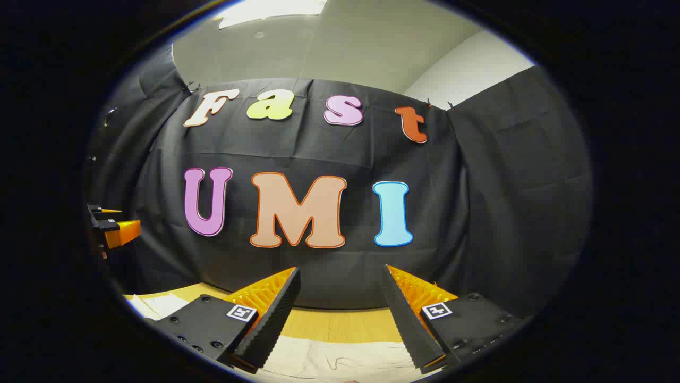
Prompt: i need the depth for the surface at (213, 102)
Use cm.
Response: About 59.0cm

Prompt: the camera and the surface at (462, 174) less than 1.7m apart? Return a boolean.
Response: True

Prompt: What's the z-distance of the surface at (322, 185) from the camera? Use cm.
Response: About 64.6cm

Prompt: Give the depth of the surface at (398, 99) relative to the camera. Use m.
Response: About 0.876m

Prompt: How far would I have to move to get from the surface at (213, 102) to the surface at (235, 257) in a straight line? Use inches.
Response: About 35.7in

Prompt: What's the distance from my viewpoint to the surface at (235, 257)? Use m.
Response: About 0.540m

